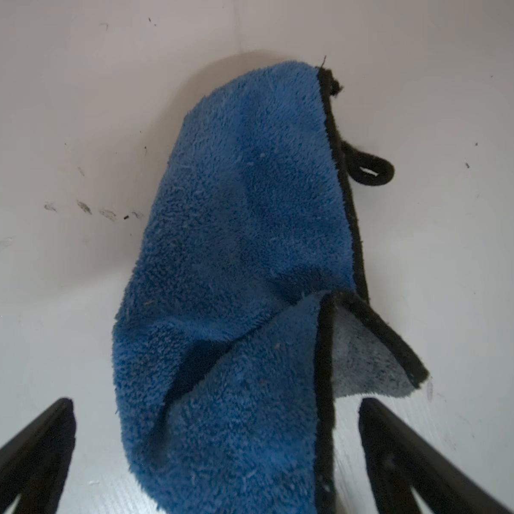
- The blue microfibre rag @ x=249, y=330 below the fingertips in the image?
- No.
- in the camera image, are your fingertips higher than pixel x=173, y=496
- Yes.
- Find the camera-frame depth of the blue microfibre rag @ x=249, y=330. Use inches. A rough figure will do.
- Looks like 5 in.
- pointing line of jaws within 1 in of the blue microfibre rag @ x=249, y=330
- Yes
